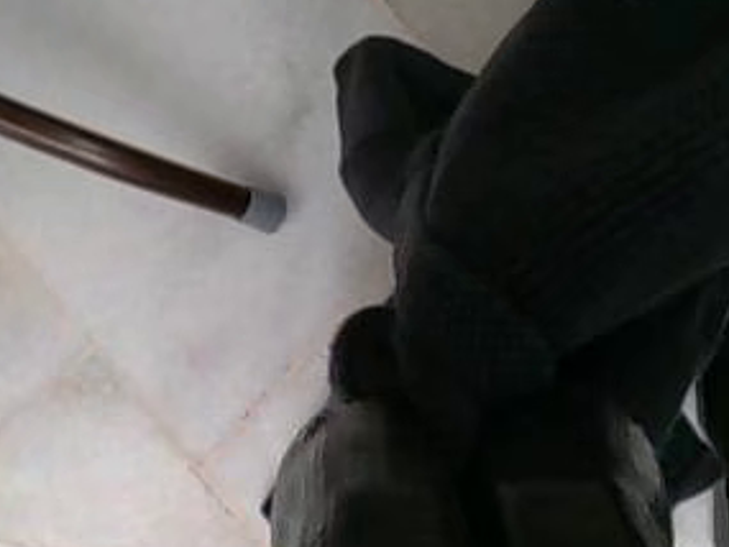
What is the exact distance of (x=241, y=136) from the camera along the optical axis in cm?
66.4

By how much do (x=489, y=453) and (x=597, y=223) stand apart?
0.021 meters

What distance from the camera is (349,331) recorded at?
9.5cm

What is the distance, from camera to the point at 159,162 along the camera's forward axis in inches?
22.81

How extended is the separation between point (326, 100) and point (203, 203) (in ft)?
0.374

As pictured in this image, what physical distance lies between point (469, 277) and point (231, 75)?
0.603 metres

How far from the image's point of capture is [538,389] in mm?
79

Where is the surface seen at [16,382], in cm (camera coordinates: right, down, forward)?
(-23.8, 7.5, 70.0)

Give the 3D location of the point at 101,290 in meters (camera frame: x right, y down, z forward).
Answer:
(-0.175, 0.012, 0.686)

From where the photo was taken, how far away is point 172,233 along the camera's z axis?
675 mm

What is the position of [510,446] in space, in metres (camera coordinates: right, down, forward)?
(0.010, 0.012, 0.073)

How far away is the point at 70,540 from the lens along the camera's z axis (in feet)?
2.276

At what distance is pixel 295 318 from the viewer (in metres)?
0.660

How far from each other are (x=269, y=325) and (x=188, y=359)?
0.060m

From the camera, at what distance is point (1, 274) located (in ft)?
2.296

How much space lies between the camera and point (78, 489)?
2.271 ft
